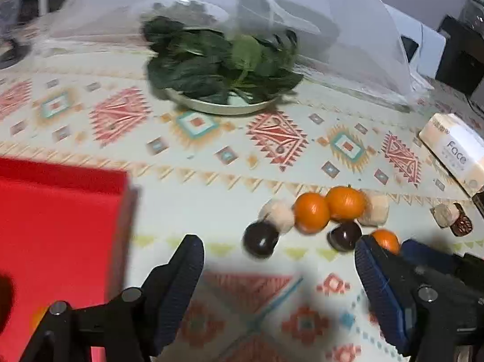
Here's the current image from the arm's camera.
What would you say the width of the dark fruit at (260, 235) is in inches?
1.0 inches
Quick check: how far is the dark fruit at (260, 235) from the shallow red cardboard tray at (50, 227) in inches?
6.8 inches
